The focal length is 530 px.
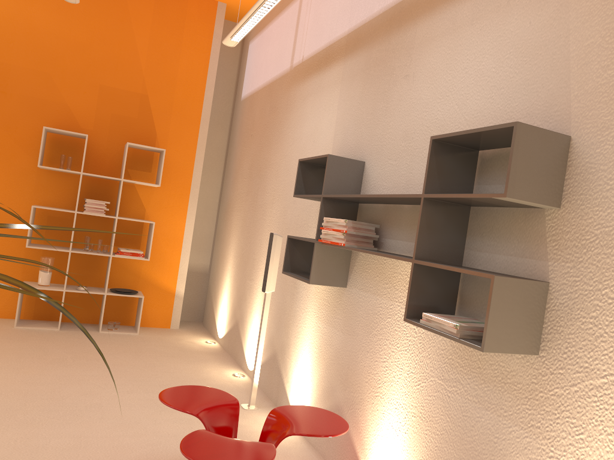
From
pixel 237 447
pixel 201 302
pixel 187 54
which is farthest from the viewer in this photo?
pixel 201 302

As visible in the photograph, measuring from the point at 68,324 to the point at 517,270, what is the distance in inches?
197

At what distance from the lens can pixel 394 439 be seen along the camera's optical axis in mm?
2615

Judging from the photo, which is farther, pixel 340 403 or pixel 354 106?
pixel 354 106

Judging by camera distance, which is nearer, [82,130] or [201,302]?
[82,130]

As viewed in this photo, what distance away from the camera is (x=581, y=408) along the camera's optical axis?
171cm

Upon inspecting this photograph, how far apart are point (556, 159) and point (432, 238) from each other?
0.60 meters

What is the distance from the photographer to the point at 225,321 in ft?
18.7

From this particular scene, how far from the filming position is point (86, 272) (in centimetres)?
580

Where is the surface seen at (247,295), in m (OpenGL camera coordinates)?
(-0.57, -0.63, -5.10)

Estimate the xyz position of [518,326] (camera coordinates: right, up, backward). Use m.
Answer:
(0.73, -0.33, -1.85)

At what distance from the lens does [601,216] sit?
1.74 m

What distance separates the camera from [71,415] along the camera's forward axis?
3.35 metres

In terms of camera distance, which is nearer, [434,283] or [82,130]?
[434,283]

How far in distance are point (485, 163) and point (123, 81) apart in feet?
15.4

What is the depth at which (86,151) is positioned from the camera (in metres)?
5.65

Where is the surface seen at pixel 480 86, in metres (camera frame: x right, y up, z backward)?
(0.78, 0.64, -2.38)

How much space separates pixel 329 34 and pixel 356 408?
2.75 m

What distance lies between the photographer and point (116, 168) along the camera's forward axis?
5.86 metres

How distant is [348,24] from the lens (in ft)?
12.4

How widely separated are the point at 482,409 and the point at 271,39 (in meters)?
4.47

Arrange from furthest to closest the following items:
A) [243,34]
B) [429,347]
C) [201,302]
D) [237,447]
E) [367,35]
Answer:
[201,302] → [243,34] → [367,35] → [429,347] → [237,447]

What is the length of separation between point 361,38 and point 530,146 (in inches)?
81.0
